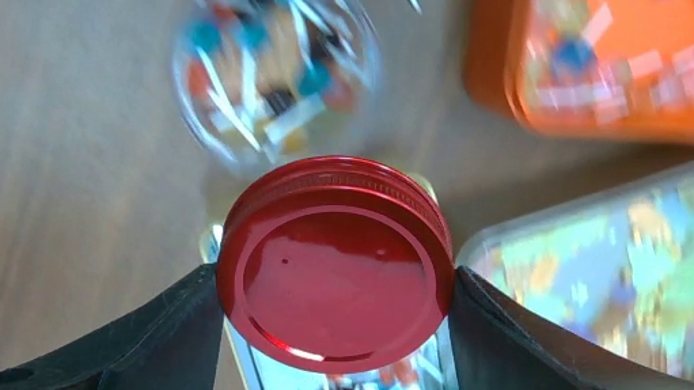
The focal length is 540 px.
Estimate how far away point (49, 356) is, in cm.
8.5
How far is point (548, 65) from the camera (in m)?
0.291
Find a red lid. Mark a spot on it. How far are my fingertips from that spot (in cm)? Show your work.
Where the fingertips would meet: pixel (335, 276), depth: about 14.9 cm
Red lid: pixel (337, 264), depth: about 13.7 cm
Ahead = object depth - fingertip depth = 13.7 - 14.9 = -1.2 cm
Right of the fingertips: about 0.1 cm
Down from the fingertips: about -0.5 cm
Distance = sqrt(ahead^2 + right^2 + down^2) = sqrt((-1.2)^2 + 0.1^2 + (-0.5)^2) = 1.3 cm
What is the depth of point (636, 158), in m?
0.324
